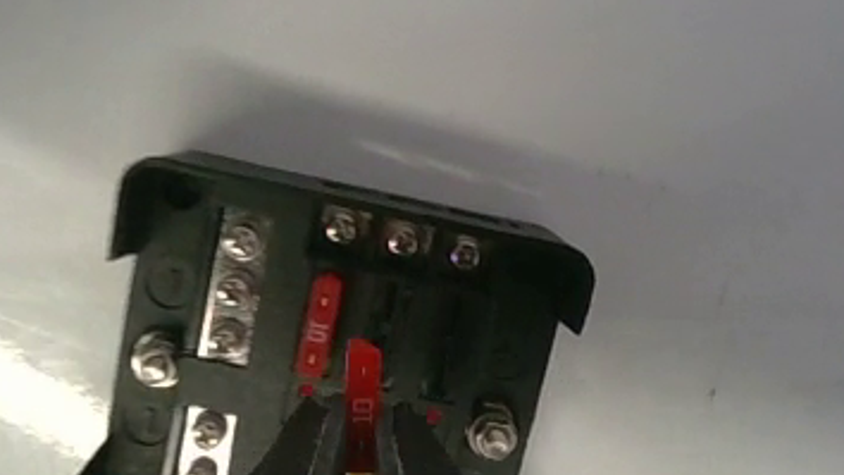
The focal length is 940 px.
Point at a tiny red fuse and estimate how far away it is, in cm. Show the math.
Pixel: (313, 349)
Opposite edges: (309, 375), (330, 272)
Apparent span = sqrt((330 - 309)^2 + (375 - 272)^2) = 105 px
Actual span: about 2.0 cm
Depth = focal length * actual span / apparent span = 940 * 2.0 / 105 = 17.9 cm
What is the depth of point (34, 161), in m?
0.203
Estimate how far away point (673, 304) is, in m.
0.205
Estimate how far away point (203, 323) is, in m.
0.184
